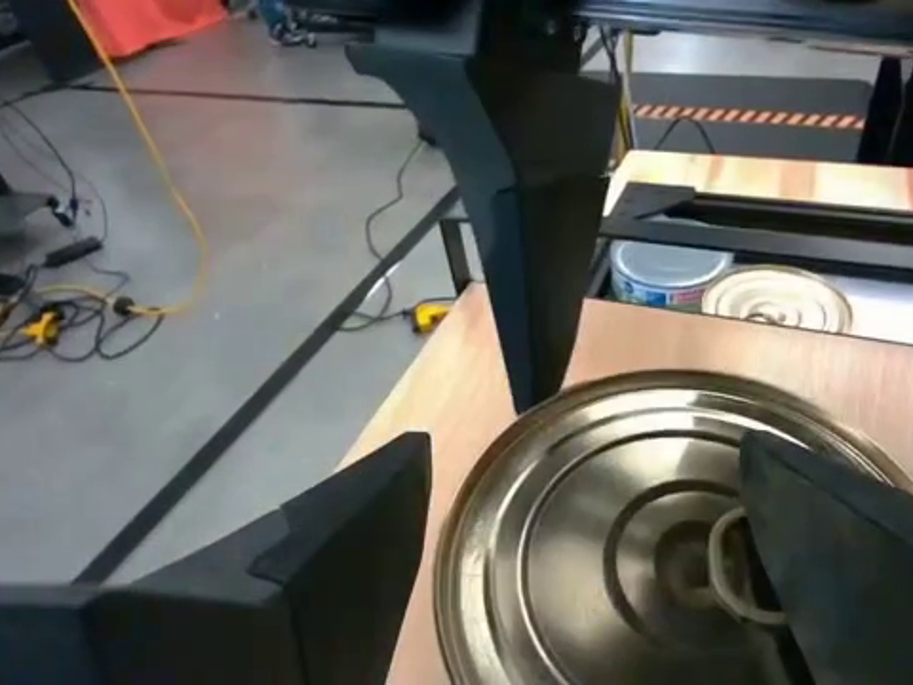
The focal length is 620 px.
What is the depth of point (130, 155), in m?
3.004
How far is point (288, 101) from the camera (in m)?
3.287
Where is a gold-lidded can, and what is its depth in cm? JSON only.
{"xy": [765, 293], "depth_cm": 37.1}
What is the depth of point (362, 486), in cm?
8.1
